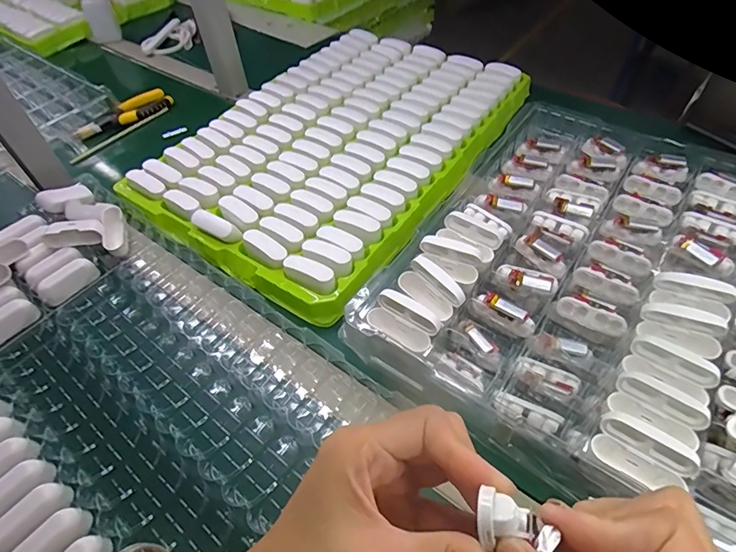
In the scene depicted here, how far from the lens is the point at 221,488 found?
0.364m

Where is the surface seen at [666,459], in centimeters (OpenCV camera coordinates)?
(22.0, 13.5, 31.7)

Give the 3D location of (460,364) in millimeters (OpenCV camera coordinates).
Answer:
(92, 88, 430)

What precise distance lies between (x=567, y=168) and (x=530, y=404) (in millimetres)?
327

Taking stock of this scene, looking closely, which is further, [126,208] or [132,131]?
[132,131]

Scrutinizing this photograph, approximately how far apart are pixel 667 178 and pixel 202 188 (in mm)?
600

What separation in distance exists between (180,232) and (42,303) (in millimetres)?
166

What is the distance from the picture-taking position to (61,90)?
80.0 cm

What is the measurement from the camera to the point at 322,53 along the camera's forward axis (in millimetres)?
818

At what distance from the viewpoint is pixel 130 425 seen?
0.407 m

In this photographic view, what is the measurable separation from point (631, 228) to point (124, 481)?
56.4 cm

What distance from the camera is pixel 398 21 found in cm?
124.2

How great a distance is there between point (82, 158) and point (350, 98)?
0.456 m

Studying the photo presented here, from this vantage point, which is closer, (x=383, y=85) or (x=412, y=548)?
(x=412, y=548)

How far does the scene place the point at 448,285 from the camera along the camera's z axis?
1.355 ft

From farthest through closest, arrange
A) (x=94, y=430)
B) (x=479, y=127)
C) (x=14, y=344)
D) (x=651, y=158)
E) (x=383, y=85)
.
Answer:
(x=383, y=85), (x=479, y=127), (x=651, y=158), (x=14, y=344), (x=94, y=430)

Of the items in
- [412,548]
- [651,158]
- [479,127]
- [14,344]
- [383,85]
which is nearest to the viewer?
[412,548]

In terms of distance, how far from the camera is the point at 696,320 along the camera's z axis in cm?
38.2

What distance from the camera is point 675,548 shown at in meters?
0.140

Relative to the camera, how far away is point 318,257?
50.1cm

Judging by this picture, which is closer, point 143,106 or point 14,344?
point 14,344

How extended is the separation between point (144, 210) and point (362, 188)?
0.294 metres

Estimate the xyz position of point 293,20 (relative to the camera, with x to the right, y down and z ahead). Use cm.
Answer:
(-15.9, -54.8, 92.3)
